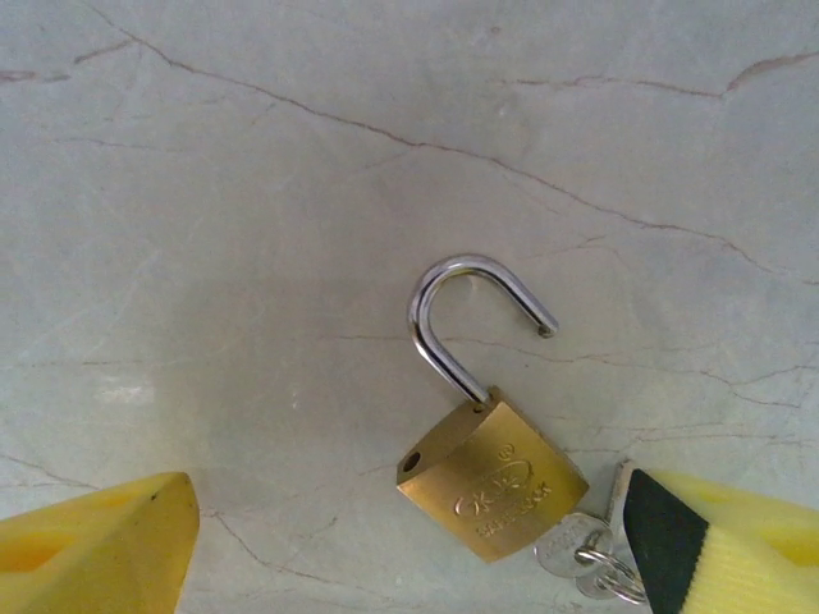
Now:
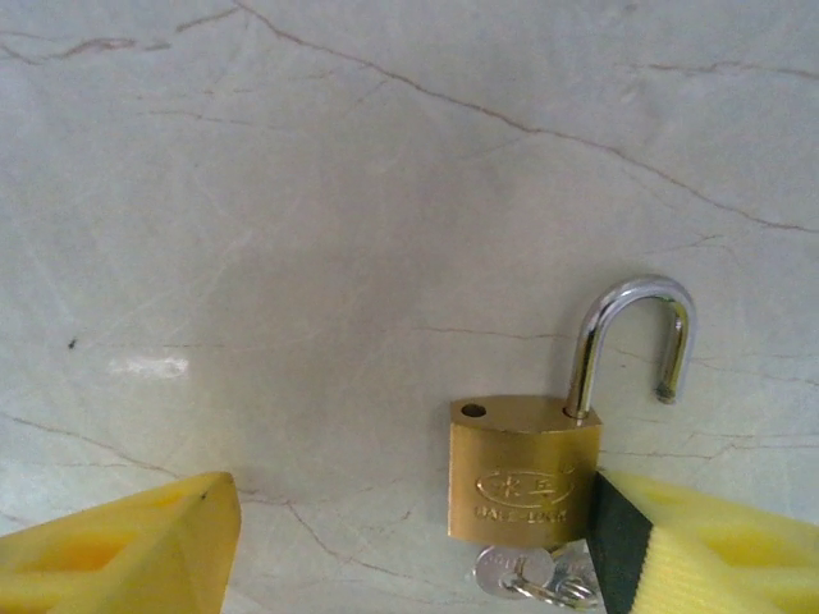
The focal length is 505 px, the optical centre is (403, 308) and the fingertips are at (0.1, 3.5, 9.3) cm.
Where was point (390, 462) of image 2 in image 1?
[313, 469]
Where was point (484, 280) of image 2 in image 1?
[385, 288]
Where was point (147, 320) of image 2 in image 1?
[66, 339]
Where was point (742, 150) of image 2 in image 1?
[613, 156]
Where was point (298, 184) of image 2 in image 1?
[200, 203]
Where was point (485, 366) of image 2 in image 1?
[395, 371]
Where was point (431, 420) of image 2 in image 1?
[348, 426]
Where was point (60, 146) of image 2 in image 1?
out of view
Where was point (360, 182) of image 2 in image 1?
[258, 199]
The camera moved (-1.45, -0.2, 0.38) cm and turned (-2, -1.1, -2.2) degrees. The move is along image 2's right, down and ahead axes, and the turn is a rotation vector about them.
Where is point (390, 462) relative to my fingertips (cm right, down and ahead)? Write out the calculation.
In image 1: (313, 469)
Lens distortion: small
Without the rotation = (313, 469) rotated by (2, 1.1, 2.2) degrees = (318, 446)
Shift in x = 318 - 390 = -72 px
Pixels from centre = 318 - 403 = -85 px
Depth = (focal length · move right - pixels from centre · move ahead) / shift = (505 · (-1.45) - (-85) · 0.38) / (-72) = (-732.25 - (-32.3)) / (-72) = -699.95 / (-72) = 9.7 cm
Right of the camera = (x - centre x) · depth / focal length = (390 - 403) · 9.7 / 505 = -0.2 cm
Down from the camera = (y - centre y) · depth / focal length = (462 - 308) · 9.7 / 505 = 3.0 cm
From the fingertips = (right, down, depth) - fingertips = (-0.2, 3.0, 9.7) - (0.1, 3.5, 9.3) = (-0.3, -0.5, 0.4) cm
Would the fingertips close on that exact spot? maybe
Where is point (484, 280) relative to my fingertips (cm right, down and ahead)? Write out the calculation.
In image 1: (385, 288)
Lens distortion: small
Without the rotation = (385, 288) rotated by (2, 1.1, 2.2) degrees = (396, 270)
Shift in x = 396 - 484 = -88 px
Pixels from centre = 396 - 403 = -7 px
Depth = (focal length · move right - pixels from centre · move ahead) / shift = (505 · (-1.45) - (-7) · 0.38) / (-88) = (-732.25 - (-2.66)) / (-88) = -729.59 / (-88) = 8.3 cm
Right of the camera = (x - centre x) · depth / focal length = (484 - 403) · 8.3 / 505 = 1.3 cm
Down from the camera = (y - centre y) · depth / focal length = (280 - 308) · 8.3 / 505 = -0.5 cm
From the fingertips = (right, down, depth) - fingertips = (1.3, -0.5, 8.3) - (0.1, 3.5, 9.3) = (1.2, -4.0, -1.0) cm
Would the fingertips close on that exact spot? no
